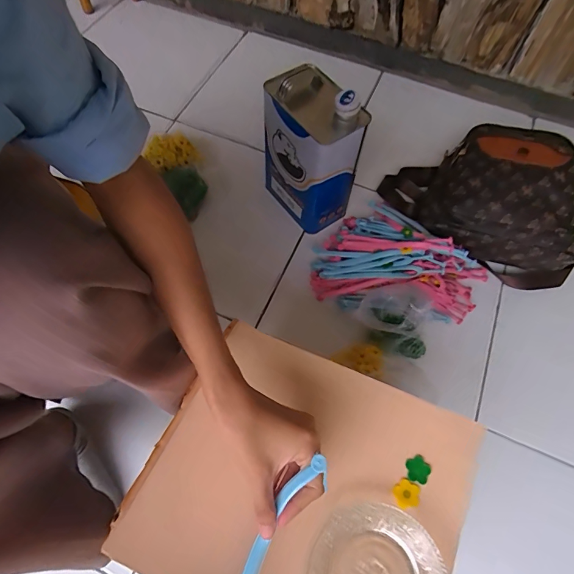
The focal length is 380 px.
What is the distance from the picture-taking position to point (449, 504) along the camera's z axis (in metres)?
0.348

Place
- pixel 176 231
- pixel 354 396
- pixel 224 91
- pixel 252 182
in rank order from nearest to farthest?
pixel 176 231 → pixel 354 396 → pixel 252 182 → pixel 224 91

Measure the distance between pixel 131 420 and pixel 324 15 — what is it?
3.203ft

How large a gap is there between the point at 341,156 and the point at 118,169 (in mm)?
465

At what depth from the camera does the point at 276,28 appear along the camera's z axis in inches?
38.50

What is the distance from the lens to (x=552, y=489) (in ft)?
1.926

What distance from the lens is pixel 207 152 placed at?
88.9cm

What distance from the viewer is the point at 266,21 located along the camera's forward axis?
974 mm

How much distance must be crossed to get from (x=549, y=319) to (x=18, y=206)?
805 mm

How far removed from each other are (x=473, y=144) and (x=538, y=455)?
0.534 meters

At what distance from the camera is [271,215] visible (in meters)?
0.879

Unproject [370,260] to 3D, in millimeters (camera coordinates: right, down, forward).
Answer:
(148, -48, 674)

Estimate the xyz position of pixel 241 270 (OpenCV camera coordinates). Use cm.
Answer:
(-11.1, -4.1, 93.8)

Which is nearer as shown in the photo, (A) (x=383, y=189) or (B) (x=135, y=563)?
(B) (x=135, y=563)

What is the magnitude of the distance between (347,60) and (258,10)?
10.37 inches

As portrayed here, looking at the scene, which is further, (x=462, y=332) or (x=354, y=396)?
(x=462, y=332)

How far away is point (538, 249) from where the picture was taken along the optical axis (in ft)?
2.079

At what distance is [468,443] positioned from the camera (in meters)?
0.362

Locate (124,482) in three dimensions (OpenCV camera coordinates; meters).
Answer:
(-0.232, 0.279, 0.545)

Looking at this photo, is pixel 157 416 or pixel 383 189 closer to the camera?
pixel 157 416

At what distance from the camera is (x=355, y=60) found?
37.46 inches

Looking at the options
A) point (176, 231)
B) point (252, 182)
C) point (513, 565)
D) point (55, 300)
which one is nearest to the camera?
point (55, 300)

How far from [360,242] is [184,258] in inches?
16.95
